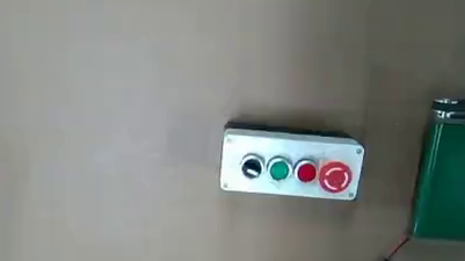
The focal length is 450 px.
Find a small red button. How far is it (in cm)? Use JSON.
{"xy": [335, 175], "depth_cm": 53.4}
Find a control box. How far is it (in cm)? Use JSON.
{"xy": [263, 161], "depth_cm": 54.4}
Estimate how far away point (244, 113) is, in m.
0.598
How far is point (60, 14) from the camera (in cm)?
56.6
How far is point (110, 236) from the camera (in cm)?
65.1
